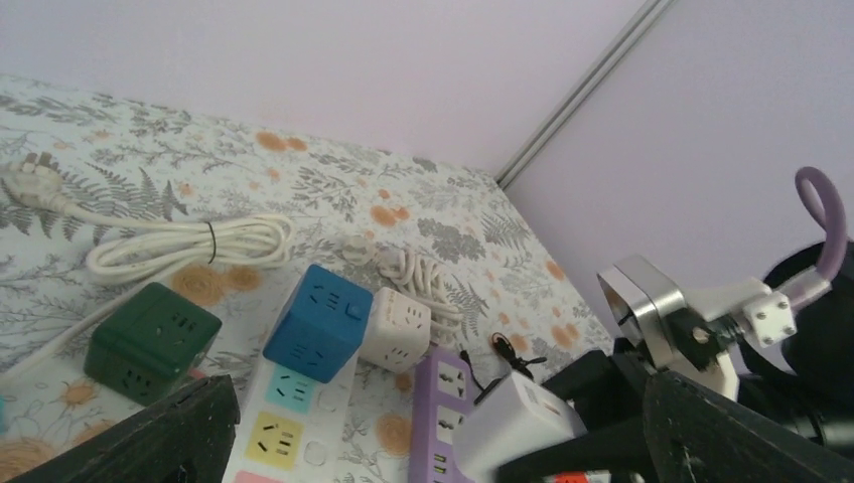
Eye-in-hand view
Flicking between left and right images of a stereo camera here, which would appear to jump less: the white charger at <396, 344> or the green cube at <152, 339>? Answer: the white charger
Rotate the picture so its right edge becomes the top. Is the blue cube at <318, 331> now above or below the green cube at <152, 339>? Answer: above
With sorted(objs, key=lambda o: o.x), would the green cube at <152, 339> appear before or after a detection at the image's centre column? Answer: before
